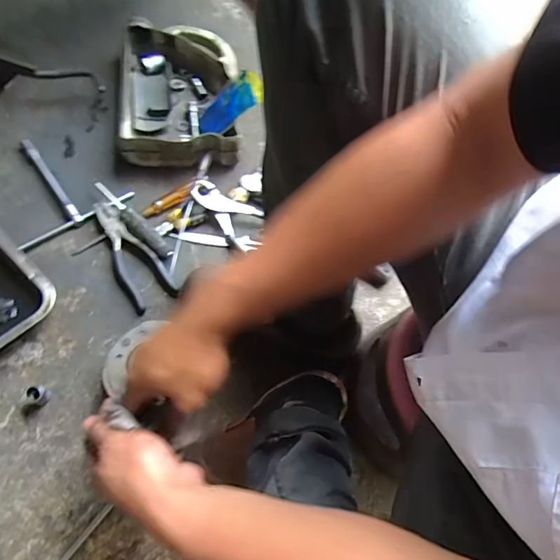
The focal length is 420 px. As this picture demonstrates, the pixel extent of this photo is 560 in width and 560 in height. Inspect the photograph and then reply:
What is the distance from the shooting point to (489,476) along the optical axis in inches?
9.65

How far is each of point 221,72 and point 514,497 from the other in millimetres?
829

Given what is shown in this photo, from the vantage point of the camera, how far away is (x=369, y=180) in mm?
277

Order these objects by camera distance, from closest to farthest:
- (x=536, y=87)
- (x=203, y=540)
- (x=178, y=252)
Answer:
(x=536, y=87) → (x=203, y=540) → (x=178, y=252)

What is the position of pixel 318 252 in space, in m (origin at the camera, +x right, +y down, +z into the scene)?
(0.028, -0.020, 0.303)

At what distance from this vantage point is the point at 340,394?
20.68 inches

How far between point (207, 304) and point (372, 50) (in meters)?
0.23

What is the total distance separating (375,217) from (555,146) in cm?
10.6

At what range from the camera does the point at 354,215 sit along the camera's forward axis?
11.29 inches

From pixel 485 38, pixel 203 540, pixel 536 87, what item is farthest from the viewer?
pixel 485 38

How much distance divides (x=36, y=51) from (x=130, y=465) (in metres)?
0.87

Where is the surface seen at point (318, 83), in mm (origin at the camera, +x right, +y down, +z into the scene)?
(32, -163, 351)

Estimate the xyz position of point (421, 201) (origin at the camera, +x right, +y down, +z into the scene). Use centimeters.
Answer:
(9.0, -5.0, 27.0)

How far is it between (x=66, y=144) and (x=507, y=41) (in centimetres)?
137.6

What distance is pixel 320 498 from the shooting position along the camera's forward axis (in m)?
0.40

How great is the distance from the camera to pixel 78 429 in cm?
58.7

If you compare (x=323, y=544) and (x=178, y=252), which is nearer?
(x=323, y=544)

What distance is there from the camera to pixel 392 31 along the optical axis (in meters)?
0.31

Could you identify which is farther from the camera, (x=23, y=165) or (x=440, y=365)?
(x=23, y=165)

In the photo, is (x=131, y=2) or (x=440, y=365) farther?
(x=131, y=2)

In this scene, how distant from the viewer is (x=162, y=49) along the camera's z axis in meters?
0.86

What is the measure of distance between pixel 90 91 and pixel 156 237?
0.36 metres

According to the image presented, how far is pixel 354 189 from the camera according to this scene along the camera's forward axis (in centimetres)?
28.3
